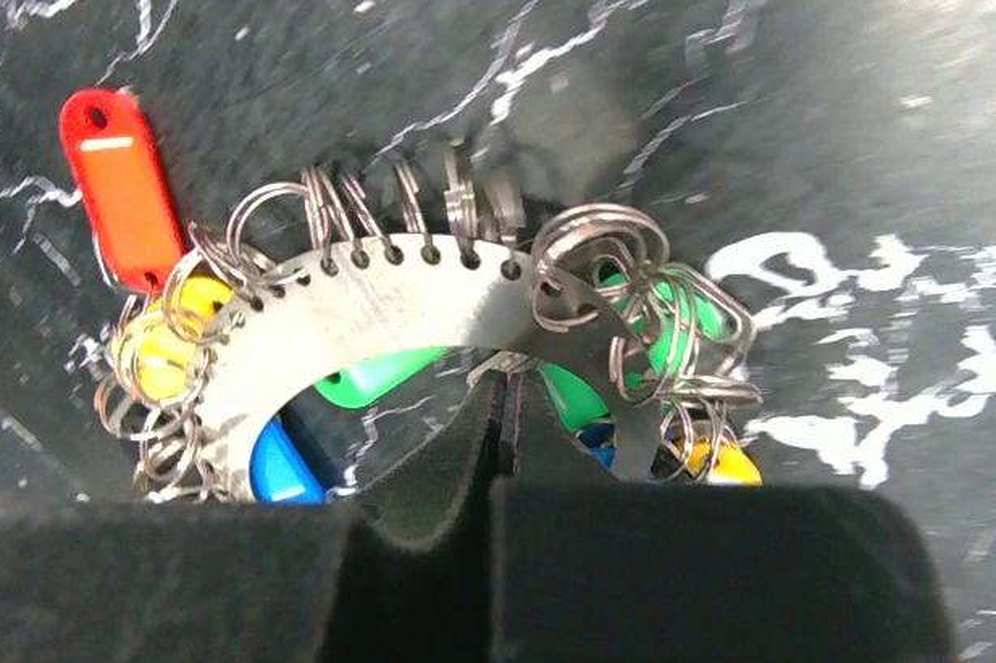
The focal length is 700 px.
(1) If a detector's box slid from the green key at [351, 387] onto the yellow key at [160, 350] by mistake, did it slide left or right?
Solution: left
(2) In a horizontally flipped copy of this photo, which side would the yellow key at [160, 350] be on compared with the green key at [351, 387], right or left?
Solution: right
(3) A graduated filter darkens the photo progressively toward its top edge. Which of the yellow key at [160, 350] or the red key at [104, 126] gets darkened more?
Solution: the red key
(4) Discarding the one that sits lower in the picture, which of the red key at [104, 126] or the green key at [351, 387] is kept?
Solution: the red key
